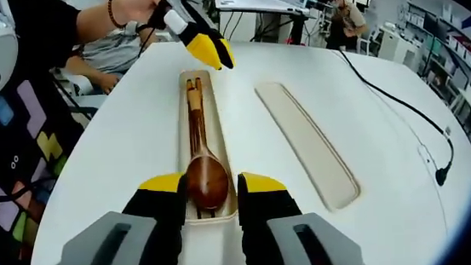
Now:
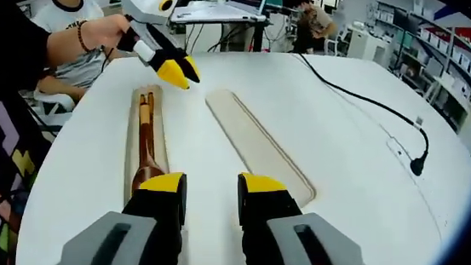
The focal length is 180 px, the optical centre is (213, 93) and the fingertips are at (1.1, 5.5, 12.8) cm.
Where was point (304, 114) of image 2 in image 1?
[348, 111]
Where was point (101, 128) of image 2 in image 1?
[144, 112]
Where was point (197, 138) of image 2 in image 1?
[250, 128]
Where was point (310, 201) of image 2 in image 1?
[354, 199]
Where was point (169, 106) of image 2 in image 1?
[218, 93]
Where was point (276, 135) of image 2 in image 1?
[324, 130]
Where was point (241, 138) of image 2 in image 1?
[293, 130]
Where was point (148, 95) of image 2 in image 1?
[195, 80]
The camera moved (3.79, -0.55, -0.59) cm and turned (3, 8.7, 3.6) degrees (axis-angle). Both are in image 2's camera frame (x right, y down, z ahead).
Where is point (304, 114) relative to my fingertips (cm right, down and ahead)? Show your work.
In image 1: (348, 111)
Lens distortion: too large to triangulate
Depth by eye ≈ 28.9 cm
Right of the camera ≈ 16.1 cm
Down from the camera ≈ 3.8 cm
From the fingertips = (right, down, depth) − fingertips = (16.1, 3.8, 28.9) − (1.1, 5.5, 12.8) = (15.0, -1.7, 16.1) cm
Would closing now pinch that exact spot? no
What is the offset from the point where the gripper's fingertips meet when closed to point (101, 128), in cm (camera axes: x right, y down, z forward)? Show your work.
In image 1: (144, 112)
Lens distortion: too large to triangulate
Depth by eye ≈ 23.9 cm
Right of the camera ≈ -17.5 cm
Down from the camera ≈ 5.5 cm
From the fingertips = (right, down, depth) − fingertips = (-17.5, 5.5, 23.9) − (1.1, 5.5, 12.8) = (-18.6, 0.0, 11.1) cm
Would closing now pinch that exact spot? no
